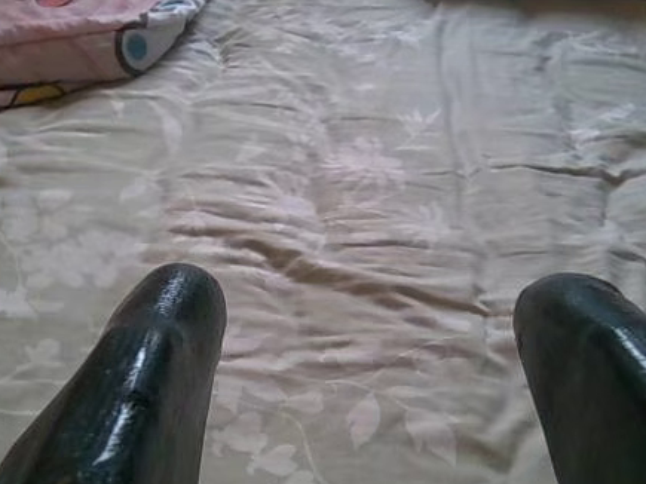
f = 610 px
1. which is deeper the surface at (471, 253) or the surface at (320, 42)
surface at (320, 42)
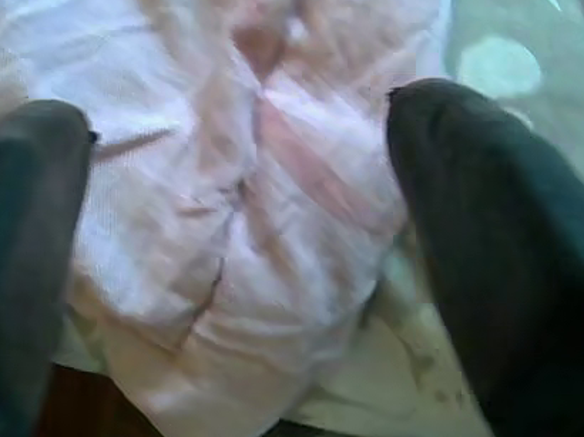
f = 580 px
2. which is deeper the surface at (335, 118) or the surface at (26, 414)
surface at (335, 118)
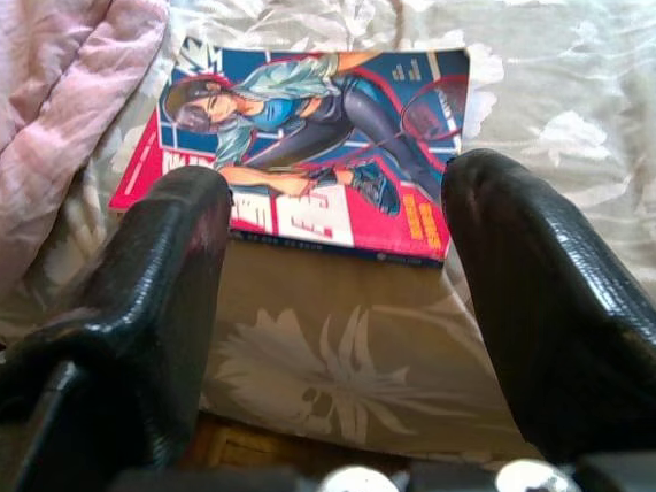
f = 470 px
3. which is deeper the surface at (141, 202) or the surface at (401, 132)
surface at (401, 132)
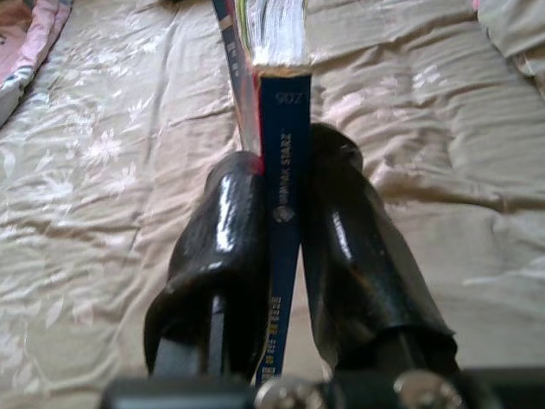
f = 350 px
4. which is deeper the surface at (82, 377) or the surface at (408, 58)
surface at (408, 58)
